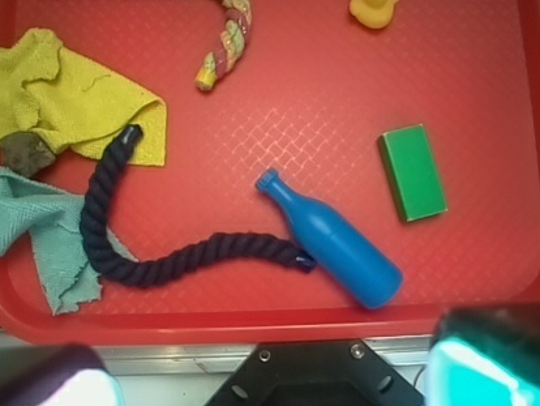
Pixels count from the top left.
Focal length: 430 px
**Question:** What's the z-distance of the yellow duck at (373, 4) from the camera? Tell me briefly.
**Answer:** Approximately 305 mm.

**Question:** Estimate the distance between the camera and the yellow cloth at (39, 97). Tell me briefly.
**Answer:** Its depth is about 293 mm.

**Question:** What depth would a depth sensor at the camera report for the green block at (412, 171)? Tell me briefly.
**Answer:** It's roughly 295 mm from the lens.

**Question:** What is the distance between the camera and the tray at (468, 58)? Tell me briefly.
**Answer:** That's 316 mm.

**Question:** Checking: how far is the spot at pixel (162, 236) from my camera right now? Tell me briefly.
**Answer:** The spot at pixel (162, 236) sits about 299 mm away.

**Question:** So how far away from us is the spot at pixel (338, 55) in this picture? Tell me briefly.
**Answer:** That's 315 mm.

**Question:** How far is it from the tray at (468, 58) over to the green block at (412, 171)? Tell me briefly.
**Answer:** approx 102 mm

